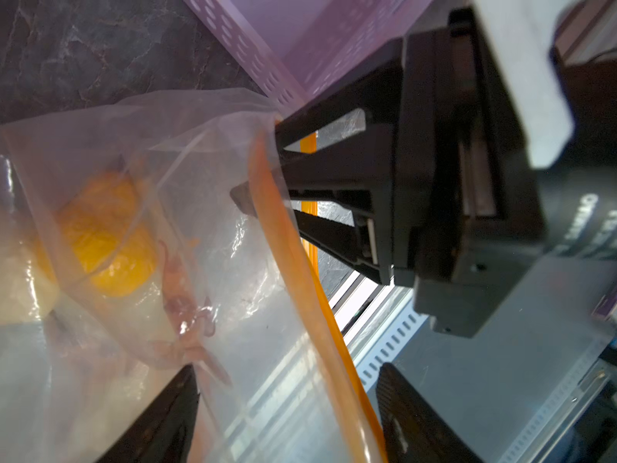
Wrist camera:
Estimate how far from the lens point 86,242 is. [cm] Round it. 18cm
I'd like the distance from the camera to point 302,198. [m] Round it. 0.11m
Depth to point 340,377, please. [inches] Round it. 4in
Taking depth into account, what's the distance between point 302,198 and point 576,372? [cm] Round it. 66cm
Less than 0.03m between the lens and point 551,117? No
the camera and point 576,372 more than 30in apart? No
